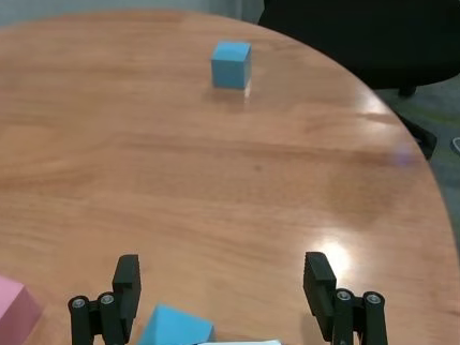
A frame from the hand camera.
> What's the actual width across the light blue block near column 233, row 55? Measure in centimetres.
Approx. 3.4 centimetres
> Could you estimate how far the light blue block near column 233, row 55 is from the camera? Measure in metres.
Approx. 0.369 metres
